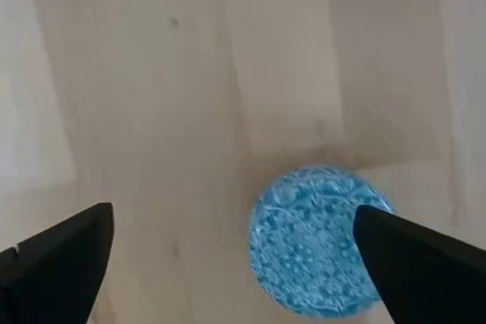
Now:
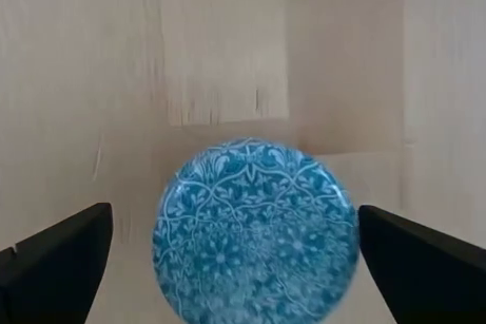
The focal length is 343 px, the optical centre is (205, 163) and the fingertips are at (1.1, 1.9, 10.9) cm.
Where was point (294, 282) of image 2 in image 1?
[355, 273]
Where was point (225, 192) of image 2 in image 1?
[297, 213]
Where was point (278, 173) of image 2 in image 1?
[336, 197]
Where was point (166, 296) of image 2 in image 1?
[261, 285]
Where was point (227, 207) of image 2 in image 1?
[300, 223]
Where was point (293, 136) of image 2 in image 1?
[350, 154]
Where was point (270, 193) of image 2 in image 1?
[331, 212]
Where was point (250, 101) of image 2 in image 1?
[311, 130]
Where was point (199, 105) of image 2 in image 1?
[272, 137]
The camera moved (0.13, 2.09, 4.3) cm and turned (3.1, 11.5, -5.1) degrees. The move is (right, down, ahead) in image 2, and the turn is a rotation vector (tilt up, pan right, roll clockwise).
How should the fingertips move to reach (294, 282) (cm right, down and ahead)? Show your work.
Match in image 1: (355, 273)
Lens distortion: small
Corrected for the turn = (355, 273) rotated by (-3.1, -11.5, 5.1) degrees = (270, 296)
Disparity in x = 270 - 294 = -24 px
Pixels from centre = 270 - 205 = 65 px
Depth = (focal length * move right - pixels from centre * move ahead) / disparity = (343 * 0.13 - 65 * 4.3) / (-24) = (44.59 - 279.5) / (-24) = -234.91 / (-24) = 9.8 cm
Right of the camera = (x - centre x) * depth / focal length = (294 - 205) * 9.8 / 343 = 2.5 cm
Down from the camera = (y - centre y) * depth / focal length = (282 - 163) * 9.8 / 343 = 3.4 cm
Offset = (right, down, depth) - fingertips = (2.5, 3.4, 9.8) - (1.1, 1.9, 10.9) = (1.4, 1.5, -1.1) cm
Would closing now pinch that exact spot? maybe
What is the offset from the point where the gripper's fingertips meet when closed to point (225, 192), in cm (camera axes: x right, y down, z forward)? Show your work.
Match in image 1: (297, 213)
Lens distortion: small
Corrected for the turn = (297, 213) rotated by (-3.1, -11.5, 5.1) degrees = (221, 235)
Disparity in y = 235 - 192 = 43 px
Pixels from centre = 235 - 163 = 72 px
Depth = (focal length * move down - pixels from centre * move ahead) / disparity = (343 * 2.09 - 72 * 4.3) / 43 = (716.87 - 309.6) / 43 = 407.27 / 43 = 9.5 cm
Right of the camera = (x - centre x) * depth / focal length = (225 - 205) * 9.5 / 343 = 0.6 cm
Down from the camera = (y - centre y) * depth / focal length = (192 - 163) * 9.5 / 343 = 0.8 cm
Offset = (right, down, depth) - fingertips = (0.6, 0.8, 9.5) - (1.1, 1.9, 10.9) = (-0.5, -1.1, -1.4) cm
Would closing now pinch that exact spot? maybe
